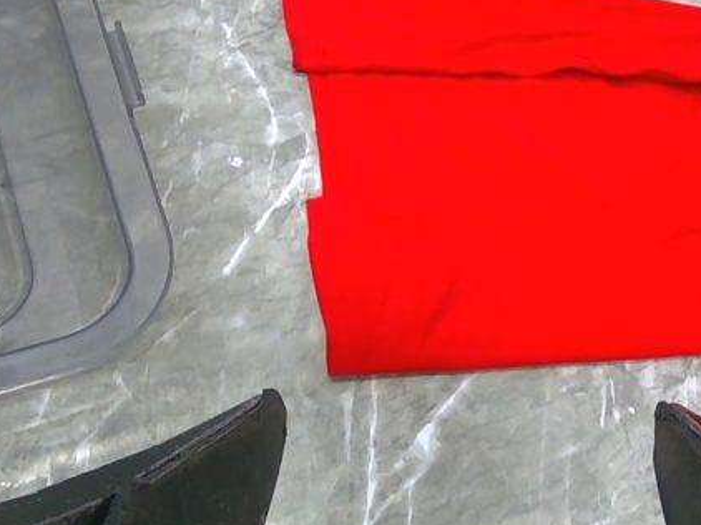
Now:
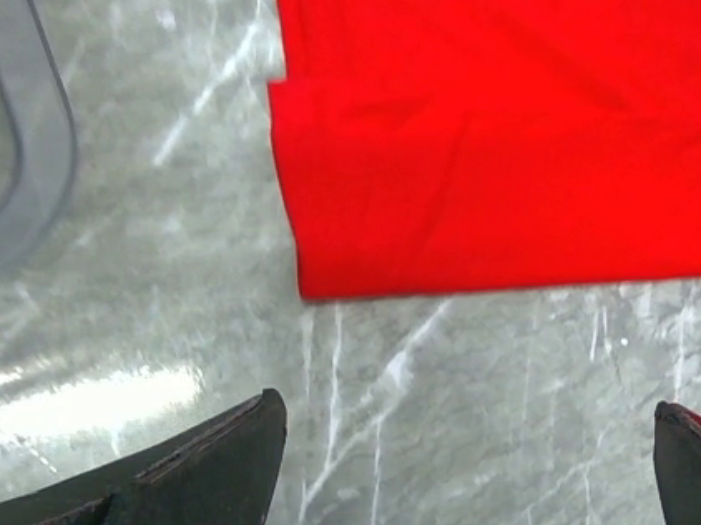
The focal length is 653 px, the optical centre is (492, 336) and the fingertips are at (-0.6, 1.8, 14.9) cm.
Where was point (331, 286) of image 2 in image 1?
[356, 365]
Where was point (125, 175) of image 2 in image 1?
[200, 283]
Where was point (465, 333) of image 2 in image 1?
[486, 405]
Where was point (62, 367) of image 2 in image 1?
[146, 441]
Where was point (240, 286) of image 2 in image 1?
[291, 370]
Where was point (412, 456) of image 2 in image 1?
[441, 515]
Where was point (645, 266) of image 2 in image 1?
[645, 343]
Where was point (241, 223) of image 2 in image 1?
[293, 318]
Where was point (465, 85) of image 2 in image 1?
[472, 197]
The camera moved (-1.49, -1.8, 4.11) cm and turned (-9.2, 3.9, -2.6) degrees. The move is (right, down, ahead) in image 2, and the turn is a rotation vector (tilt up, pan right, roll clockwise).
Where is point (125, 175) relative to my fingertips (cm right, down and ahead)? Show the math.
In image 1: (200, 283)
Lens distortion: small, but there's too little parallax to triangulate reliably
Depth by eye ≈ 25.7 cm
Right of the camera ≈ -14.6 cm
Down from the camera ≈ -6.4 cm
Offset = (right, down, depth) − fingertips = (-14.6, -6.4, 25.7) − (-0.6, 1.8, 14.9) = (-14.0, -8.2, 10.8) cm
Between the fingers? no
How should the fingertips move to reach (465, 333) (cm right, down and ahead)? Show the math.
In image 1: (486, 405)
Lens distortion: small
Corrected for the turn = (486, 405) rotated by (9.2, -3.9, 2.6) degrees = (441, 299)
Parallax in y = 299 − 333 = -34 px
Pixels from centre = 299 − 336 = -37 px
Depth = (focal length × move down − pixels from centre × move ahead) ÷ parallax = (653 × (-1.8) − (-37) × 4.11) ÷ (-34) = (-1175.4 − (-152.07)) ÷ (-34) = -1023.33 ÷ (-34) = 30.1 cm
Right of the camera = (x − centre x) × depth ÷ focal length = (465 − 492) × 30.1 ÷ 653 = -1.2 cm
Down from the camera = (y − centre y) × depth ÷ focal length = (333 − 336) × 30.1 ÷ 653 = -0.1 cm
Offset = (right, down, depth) − fingertips = (-1.2, -0.1, 30.1) − (-0.6, 1.8, 14.9) = (-0.6, -1.9, 15.2) cm
Between the fingers? no
